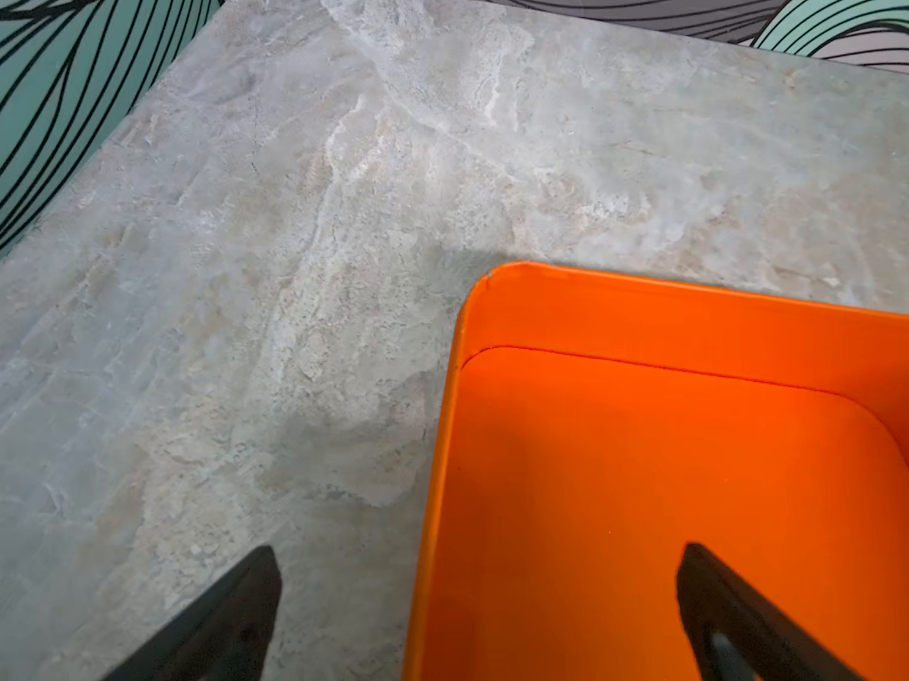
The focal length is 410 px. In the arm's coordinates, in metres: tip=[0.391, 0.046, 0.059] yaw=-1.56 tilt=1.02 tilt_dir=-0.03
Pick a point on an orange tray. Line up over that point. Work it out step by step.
Orange tray: pixel (851, 446)
Where the gripper would land: (467, 575)
Error right in the image ~ 0.155 m
Error up in the image ~ 0.040 m
Image right, in the arm's axes = (cos(yaw), sin(yaw)) = (cos(-1.56), sin(-1.56)) = (0.011, -1.000)
Image up, in the arm's axes = (-sin(yaw), cos(yaw)) = (1.000, 0.011)
Move = error right * image right + error up * image up = 0.155 * (0.011, -1.000) + 0.040 * (1.000, 0.011) = (0.042, -0.155) m
Target = tip + move = (0.391, 0.046) + (0.042, -0.155) = (0.433, -0.109) m
Length of the move = sqrt(0.042**2 + (-0.155)**2) = 0.161 m
Lined up before the move (within 0.02 m)? 0.161 >= 0.02, so no
